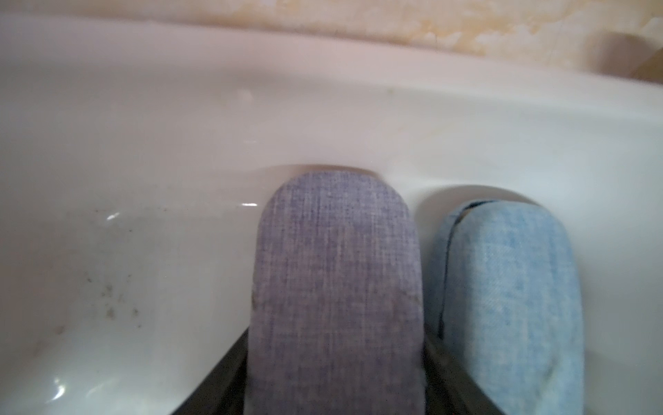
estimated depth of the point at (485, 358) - 0.079 m.
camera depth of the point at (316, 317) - 0.072 m.
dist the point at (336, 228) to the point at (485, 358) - 0.066 m.
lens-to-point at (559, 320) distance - 0.084 m.
